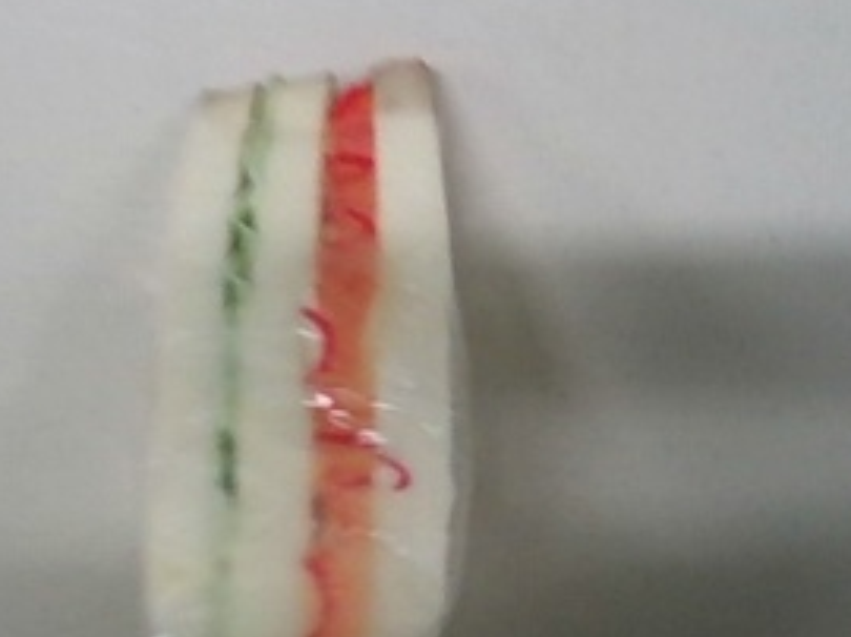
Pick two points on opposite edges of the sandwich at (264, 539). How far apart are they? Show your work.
True size ~ 4.9 cm
Endpoints: (143, 539), (458, 539)
Apparent size = 458 - 143 = 315 px
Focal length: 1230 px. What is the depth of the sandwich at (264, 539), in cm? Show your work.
Distance = focal length * true size / apparent size = 1230 * 4.9 / 315 = 19.1 cm
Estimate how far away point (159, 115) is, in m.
0.246
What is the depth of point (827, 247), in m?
0.239
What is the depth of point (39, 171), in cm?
25.1
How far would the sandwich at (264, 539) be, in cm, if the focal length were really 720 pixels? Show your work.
Distance = focal length * true size / apparent size = 720 * 4.9 / 315 = 11.2 cm
